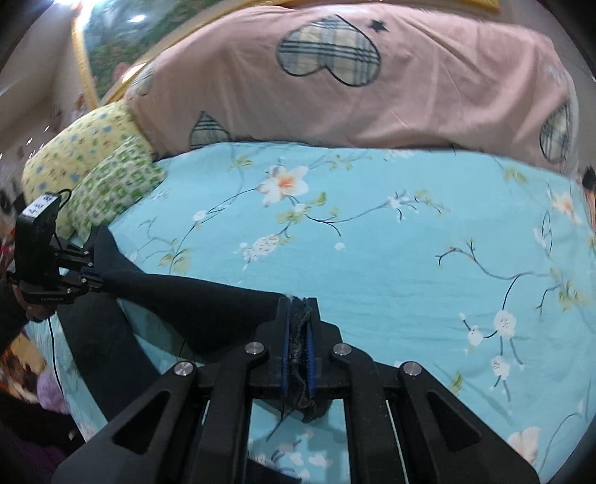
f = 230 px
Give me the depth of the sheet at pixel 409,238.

The sheet at pixel 409,238 sits about 25.7 centimetres away.

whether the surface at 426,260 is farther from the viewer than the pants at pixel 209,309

Yes

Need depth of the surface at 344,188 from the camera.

Looks like 36.9 centimetres.

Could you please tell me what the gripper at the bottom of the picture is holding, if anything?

Part of a dark piece of clothing

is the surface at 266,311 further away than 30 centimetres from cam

No

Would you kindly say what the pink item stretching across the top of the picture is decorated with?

It is decorated with plaid heart-shaped patches and a small dark star.

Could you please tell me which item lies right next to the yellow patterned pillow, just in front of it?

A green checked pillow

